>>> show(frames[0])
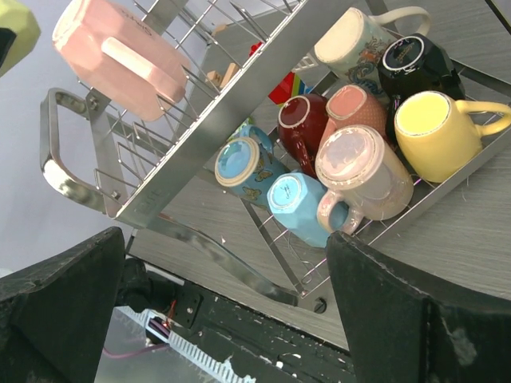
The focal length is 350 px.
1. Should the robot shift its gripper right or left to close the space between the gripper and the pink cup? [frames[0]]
Left
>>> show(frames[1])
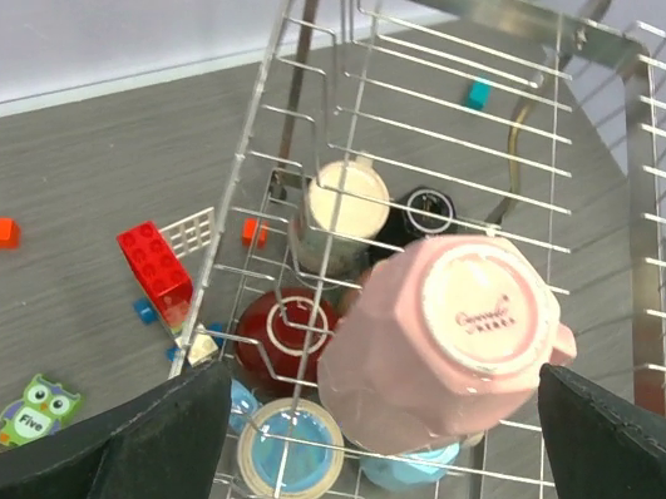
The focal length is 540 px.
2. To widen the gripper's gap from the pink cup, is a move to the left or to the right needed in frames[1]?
Left
